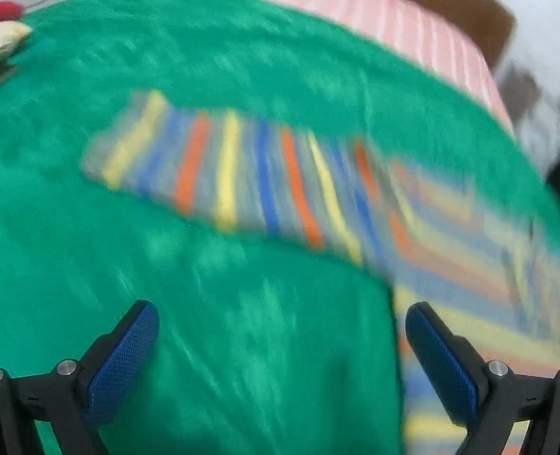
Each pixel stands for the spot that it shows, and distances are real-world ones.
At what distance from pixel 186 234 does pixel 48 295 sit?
0.299 ft

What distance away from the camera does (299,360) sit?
144 mm

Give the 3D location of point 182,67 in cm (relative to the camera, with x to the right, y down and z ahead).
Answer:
(-11.2, -18.2, 29.0)

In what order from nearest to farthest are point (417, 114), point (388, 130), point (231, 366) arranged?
1. point (231, 366)
2. point (388, 130)
3. point (417, 114)

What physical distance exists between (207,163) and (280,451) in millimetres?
190

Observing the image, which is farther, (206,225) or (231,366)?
(206,225)

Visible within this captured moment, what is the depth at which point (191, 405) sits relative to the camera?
0.114m

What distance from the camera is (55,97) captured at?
0.673 ft

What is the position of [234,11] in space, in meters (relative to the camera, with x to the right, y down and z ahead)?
(-0.102, -0.478, 0.521)

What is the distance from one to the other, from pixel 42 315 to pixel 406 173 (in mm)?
330

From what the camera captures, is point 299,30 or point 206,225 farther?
point 299,30

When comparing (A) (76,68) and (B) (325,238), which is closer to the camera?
(B) (325,238)

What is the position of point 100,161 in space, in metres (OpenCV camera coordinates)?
(-0.128, -0.046, 0.177)

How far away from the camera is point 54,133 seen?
181 millimetres

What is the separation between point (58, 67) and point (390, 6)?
1.335m

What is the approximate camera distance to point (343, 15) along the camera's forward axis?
0.947 meters

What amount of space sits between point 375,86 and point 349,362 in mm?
457

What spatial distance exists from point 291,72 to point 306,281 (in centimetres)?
30.8

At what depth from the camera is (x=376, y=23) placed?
0.957 meters

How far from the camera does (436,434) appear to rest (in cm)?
12.6

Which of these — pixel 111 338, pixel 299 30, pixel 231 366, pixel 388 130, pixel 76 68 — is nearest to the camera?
pixel 111 338

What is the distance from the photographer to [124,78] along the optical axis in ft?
0.821

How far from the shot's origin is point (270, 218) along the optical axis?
19.3 cm
